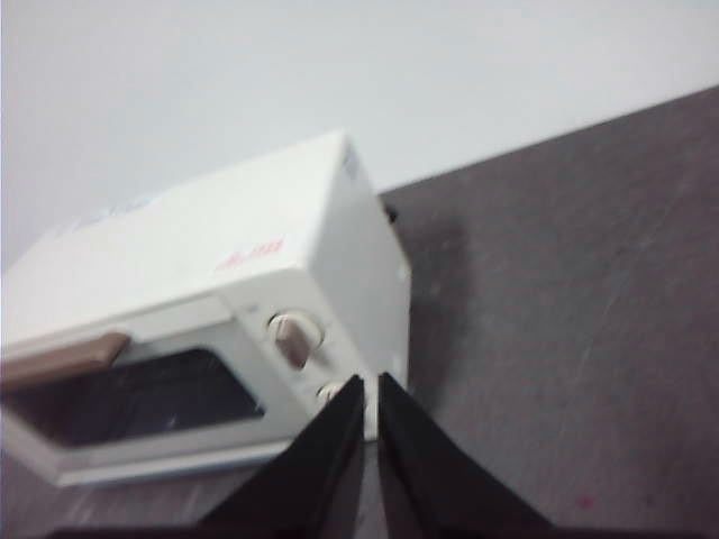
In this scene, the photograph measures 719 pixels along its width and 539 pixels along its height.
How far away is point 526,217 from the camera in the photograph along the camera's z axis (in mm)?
591

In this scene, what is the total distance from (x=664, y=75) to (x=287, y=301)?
61.3cm

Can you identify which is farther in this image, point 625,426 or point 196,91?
point 196,91

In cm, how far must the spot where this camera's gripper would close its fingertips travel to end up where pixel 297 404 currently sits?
27.4

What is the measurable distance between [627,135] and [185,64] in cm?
59.0

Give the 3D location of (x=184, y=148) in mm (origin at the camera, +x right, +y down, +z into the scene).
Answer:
(-280, -182, 776)

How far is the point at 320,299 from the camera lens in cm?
30.7

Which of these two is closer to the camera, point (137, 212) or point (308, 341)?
point (308, 341)

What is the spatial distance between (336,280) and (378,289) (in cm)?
8.8

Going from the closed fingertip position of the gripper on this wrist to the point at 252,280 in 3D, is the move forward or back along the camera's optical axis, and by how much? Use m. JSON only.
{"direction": "forward", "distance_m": 0.180}

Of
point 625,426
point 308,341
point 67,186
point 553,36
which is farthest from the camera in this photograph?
point 67,186

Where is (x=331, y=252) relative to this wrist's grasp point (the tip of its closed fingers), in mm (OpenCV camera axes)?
(-25, -40, 212)

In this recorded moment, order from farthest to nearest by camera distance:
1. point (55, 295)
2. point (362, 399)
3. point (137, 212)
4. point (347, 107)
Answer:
point (347, 107) → point (137, 212) → point (55, 295) → point (362, 399)

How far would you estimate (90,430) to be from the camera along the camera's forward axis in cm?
50.9

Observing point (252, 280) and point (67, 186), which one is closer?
point (252, 280)

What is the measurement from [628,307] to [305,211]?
0.954ft

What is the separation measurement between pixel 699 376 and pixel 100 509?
1.735 ft

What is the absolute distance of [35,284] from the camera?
1.434 ft

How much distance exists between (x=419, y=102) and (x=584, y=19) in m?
0.22

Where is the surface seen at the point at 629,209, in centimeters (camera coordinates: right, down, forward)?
(27.3, -6.1, 53.3)

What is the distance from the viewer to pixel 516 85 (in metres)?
0.68

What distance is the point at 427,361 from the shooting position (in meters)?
0.47

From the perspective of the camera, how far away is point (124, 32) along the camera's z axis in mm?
677

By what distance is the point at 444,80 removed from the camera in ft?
2.23

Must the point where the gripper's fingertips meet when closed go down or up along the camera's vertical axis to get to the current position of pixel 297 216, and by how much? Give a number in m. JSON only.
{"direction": "up", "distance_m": 0.065}

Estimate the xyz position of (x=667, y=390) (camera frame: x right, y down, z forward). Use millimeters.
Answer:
(215, 88, 366)

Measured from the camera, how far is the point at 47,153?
2.625ft
